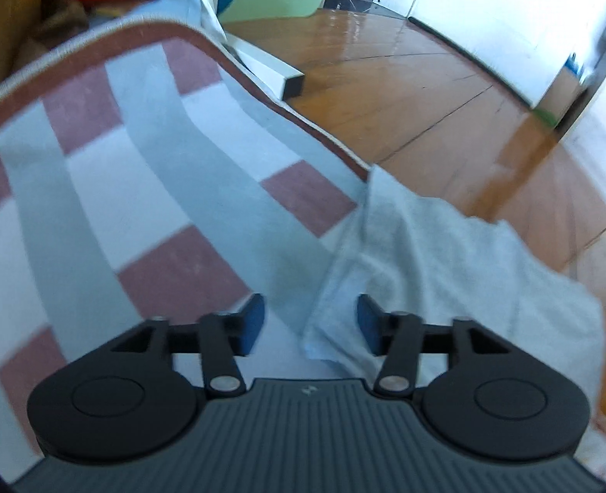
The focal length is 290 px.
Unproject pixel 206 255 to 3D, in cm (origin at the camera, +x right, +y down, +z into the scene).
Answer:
(-6.5, 0.6, 18.4)

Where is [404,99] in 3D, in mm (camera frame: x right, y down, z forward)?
(166, -239, 401)

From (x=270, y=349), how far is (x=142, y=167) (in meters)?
0.17

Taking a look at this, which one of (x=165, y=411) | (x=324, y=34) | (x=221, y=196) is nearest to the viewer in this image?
(x=165, y=411)

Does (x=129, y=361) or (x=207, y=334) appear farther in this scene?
(x=207, y=334)

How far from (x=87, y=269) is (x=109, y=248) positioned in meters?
0.02

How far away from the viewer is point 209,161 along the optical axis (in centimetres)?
22.2

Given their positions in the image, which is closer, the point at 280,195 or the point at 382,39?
the point at 280,195

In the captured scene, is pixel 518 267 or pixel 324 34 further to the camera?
pixel 324 34

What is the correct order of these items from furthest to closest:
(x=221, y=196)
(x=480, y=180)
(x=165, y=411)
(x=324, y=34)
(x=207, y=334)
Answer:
(x=324, y=34) → (x=480, y=180) → (x=221, y=196) → (x=207, y=334) → (x=165, y=411)

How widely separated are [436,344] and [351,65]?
19.51 inches

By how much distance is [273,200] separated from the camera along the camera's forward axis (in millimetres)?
222

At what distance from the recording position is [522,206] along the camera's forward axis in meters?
0.34

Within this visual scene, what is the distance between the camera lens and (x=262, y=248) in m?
0.20

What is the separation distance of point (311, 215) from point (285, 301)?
75mm

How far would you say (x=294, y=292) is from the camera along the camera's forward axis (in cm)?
18.7

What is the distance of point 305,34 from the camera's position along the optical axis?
0.48 m

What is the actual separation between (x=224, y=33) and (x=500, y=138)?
0.55 metres

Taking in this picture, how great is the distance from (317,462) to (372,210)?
221mm

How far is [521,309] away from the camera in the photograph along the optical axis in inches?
8.83

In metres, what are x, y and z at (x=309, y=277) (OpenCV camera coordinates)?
(0.005, 0.021, 0.196)

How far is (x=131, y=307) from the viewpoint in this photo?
0.15m

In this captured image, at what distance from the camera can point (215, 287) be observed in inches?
6.87
